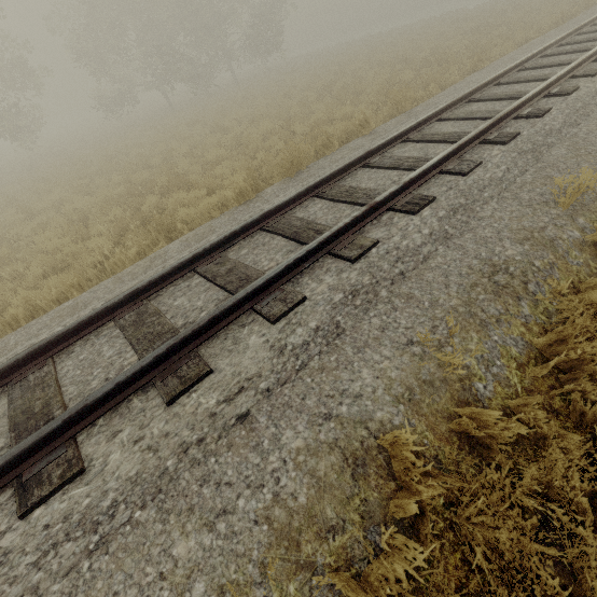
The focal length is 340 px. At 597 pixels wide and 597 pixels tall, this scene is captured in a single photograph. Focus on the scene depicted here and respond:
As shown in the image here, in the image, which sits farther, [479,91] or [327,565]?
[479,91]

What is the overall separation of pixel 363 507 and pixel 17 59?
3156 centimetres

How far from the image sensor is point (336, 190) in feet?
18.8

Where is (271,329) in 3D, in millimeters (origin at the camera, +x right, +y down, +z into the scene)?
(-278, 311, 3532)

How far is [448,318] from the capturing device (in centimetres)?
304

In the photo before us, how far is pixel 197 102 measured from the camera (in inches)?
1137

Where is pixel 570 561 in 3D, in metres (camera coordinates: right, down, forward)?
(1.67, 1.62, 2.13)

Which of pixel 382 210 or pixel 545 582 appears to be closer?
pixel 545 582

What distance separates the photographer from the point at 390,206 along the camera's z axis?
15.6 ft

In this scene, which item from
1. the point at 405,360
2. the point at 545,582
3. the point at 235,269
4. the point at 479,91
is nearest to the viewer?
the point at 545,582

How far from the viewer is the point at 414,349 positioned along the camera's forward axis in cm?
305

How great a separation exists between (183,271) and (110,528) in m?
3.12

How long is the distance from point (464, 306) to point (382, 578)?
228 cm

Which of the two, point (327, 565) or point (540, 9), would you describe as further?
point (540, 9)

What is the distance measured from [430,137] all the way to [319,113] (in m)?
6.08

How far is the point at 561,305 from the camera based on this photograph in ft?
10.7

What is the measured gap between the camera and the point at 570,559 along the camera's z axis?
208 cm

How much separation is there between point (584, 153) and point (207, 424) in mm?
6138

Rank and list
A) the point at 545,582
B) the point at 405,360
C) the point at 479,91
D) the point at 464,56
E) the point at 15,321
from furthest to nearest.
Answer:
the point at 464,56 → the point at 479,91 → the point at 15,321 → the point at 405,360 → the point at 545,582

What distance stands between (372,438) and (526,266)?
245cm

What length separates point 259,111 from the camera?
49.9 feet
